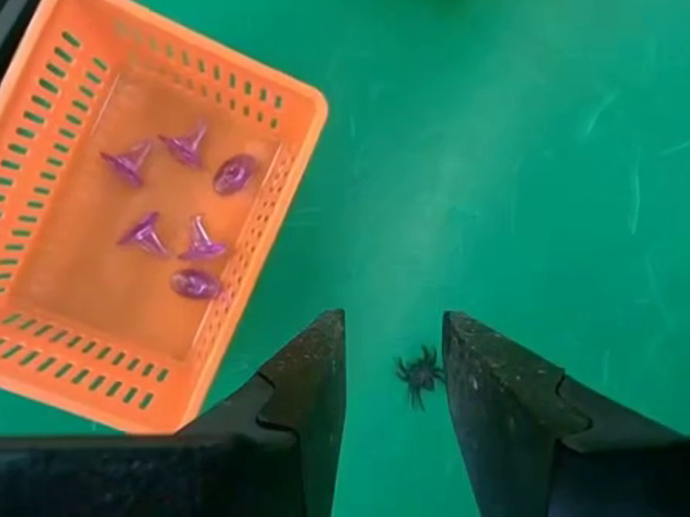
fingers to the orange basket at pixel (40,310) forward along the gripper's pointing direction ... 4 inches
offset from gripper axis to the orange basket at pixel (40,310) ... 6 inches to the left; 2 inches down
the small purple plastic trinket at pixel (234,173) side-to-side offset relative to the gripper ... 3 inches to the left
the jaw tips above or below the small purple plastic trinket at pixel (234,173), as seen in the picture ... below
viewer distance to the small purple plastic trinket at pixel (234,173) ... 10 inches
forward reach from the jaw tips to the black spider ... 5 inches
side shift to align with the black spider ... 1 inch to the right
